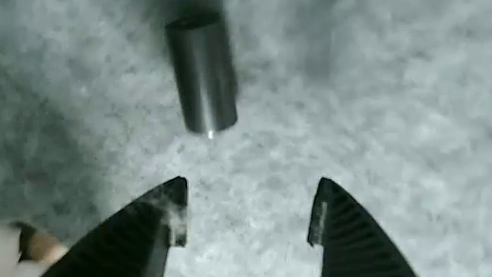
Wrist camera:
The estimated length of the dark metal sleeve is 0.04 meters.
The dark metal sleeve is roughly 0.02 meters across.
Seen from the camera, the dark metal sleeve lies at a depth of 0.13 meters.
